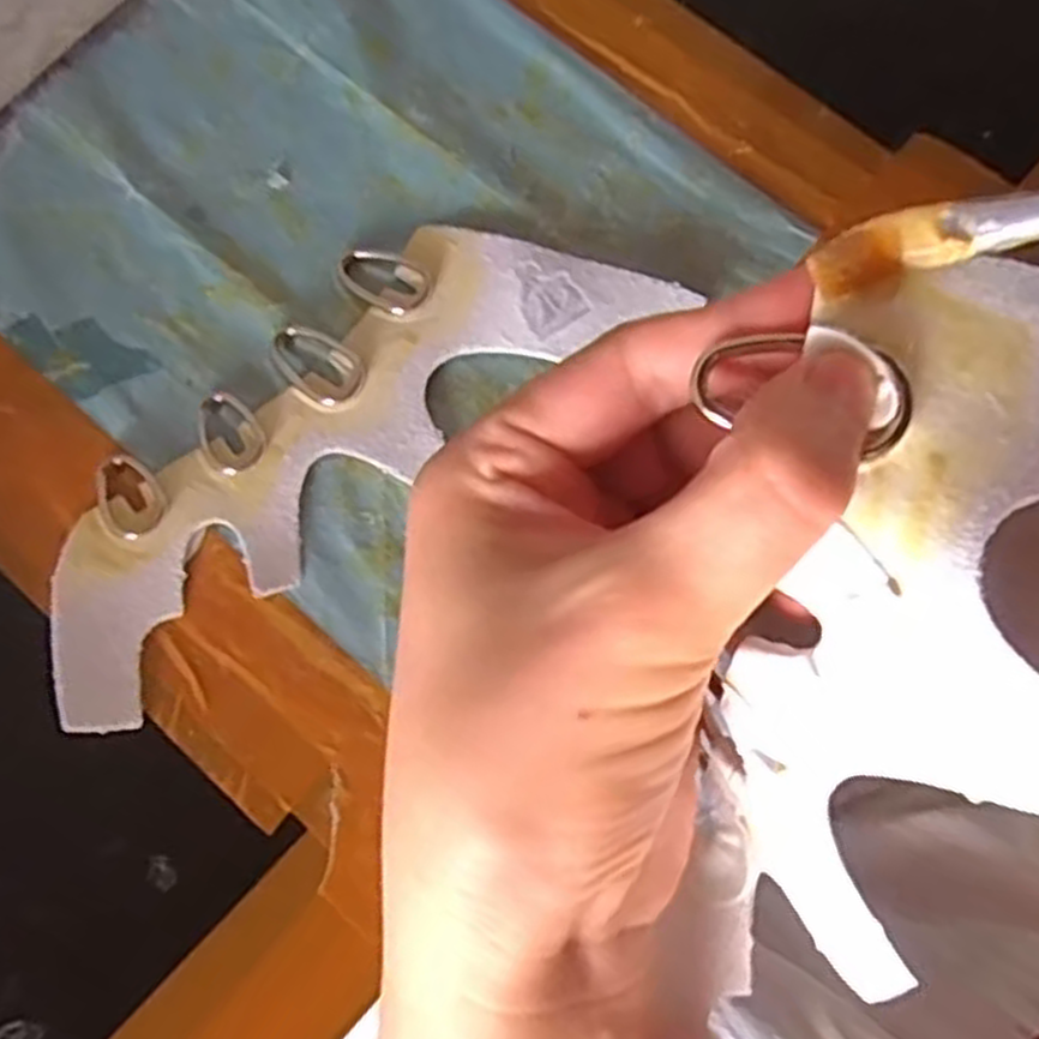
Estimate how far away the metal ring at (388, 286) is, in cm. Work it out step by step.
Endpoints: (343, 256), (422, 303)
Real size ≈ 3.0 cm
Apparent size = √((422 − 343)² + (303 − 256)²) = 92 px
Focal length ≈ 960 px
Depth = focal length × real size / apparent size = 960 × 3.0 / 92 = 31.3 cm
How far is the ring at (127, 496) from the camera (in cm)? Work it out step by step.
Endpoints: (130, 455), (130, 540)
Real size ≈ 2.6 cm
Apparent size = 540 − 455 = 85 px
Depth = focal length × real size / apparent size = 960 × 2.6 / 85 = 29.4 cm
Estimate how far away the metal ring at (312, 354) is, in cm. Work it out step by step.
Endpoints: (275, 335), (356, 393)
Real size ≈ 3.1 cm
Apparent size = √((356 − 275)² + (393 − 335)²) = 100 px
Depth = focal length × real size / apparent size = 960 × 3.1 / 100 = 29.8 cm
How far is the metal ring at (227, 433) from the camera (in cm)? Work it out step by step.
Endpoints: (228, 392), (228, 474)
Real size ≈ 2.5 cm
Apparent size = 474 − 392 = 82 px
Depth = focal length × real size / apparent size = 960 × 2.5 / 82 = 29.3 cm
